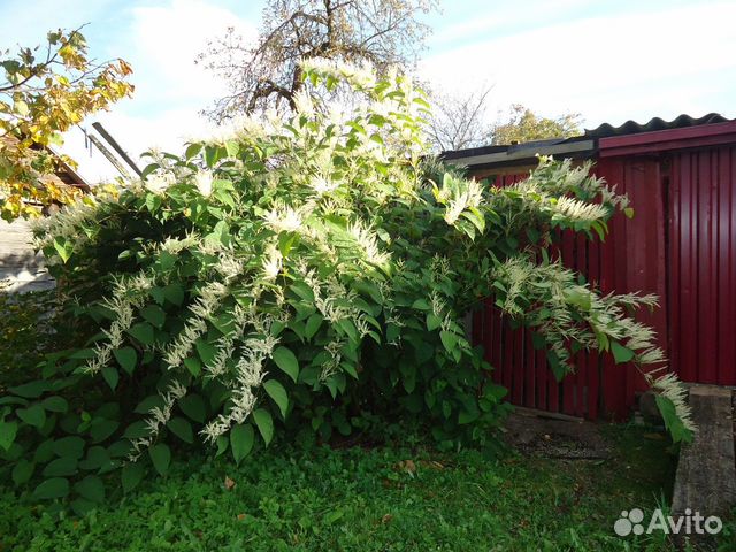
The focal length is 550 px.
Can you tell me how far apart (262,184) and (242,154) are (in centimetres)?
24

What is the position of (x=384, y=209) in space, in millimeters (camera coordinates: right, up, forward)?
(112, 446, 3719)

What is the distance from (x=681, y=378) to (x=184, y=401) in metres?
3.87

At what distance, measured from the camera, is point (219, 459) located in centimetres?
337

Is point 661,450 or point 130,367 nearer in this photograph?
point 130,367

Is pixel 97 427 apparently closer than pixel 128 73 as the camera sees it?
Yes

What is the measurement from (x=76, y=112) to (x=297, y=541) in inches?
168

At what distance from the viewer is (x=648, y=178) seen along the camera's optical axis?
4633 millimetres

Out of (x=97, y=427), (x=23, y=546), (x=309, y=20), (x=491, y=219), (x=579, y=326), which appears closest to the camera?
(x=23, y=546)

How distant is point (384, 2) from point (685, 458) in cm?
1381

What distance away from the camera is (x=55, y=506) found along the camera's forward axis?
2.79 meters

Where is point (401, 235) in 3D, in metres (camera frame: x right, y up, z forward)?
(0.23, 0.27, 3.67)

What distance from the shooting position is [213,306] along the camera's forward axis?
8.87 ft

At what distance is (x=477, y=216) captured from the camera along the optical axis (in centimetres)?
327

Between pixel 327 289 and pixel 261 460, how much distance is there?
1.33 m

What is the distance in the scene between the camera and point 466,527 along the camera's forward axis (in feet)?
9.18

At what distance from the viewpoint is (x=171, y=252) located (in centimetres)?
295

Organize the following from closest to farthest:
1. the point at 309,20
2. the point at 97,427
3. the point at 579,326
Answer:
1. the point at 97,427
2. the point at 579,326
3. the point at 309,20

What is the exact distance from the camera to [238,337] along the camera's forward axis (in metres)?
2.66

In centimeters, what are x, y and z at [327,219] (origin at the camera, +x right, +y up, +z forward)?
(-22, 31, 296)

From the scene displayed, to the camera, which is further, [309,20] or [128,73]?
[309,20]

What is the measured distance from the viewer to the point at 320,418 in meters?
3.52

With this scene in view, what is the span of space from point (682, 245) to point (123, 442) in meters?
4.38
